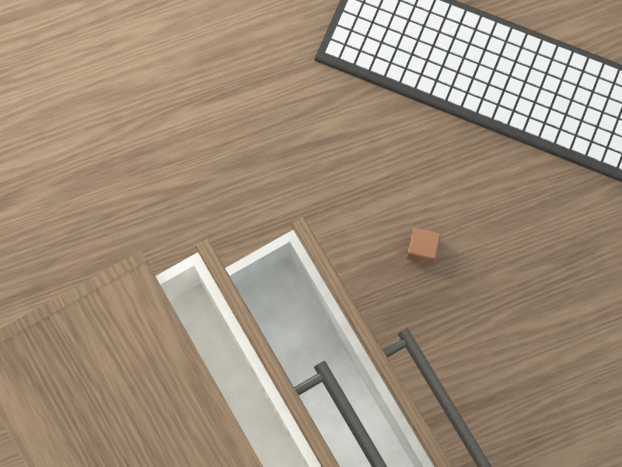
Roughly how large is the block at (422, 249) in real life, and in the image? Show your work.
True span ≈ 3.6 cm
Opposite edges: (420, 261), (427, 230)
Apparent span = √((427 − 420)² + (261 − 230)²) = 32 px
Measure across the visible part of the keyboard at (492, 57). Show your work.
True span ≈ 13.2 cm
Opposite edges: (467, 121), (507, 20)
Apparent span = √((507 − 467)² + (121 − 20)²) = 109 px
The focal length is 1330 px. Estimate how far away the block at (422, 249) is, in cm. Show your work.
Distance = focal length × true span / apparent span = 1330 × 3.6 / 32 = 149.6 cm
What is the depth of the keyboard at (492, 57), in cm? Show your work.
Distance = focal length × true span / apparent span = 1330 × 13.2 / 109 = 161.1 cm
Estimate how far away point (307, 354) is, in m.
1.255
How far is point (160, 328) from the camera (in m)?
1.049
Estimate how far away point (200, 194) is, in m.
1.524
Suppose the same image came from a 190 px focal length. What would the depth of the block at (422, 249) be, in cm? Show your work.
Distance = focal length × true span / apparent span = 190 × 3.6 / 32 = 21.4 cm
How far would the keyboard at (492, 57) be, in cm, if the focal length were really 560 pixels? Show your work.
Distance = focal length × true span / apparent span = 560 × 13.2 / 109 = 67.8 cm
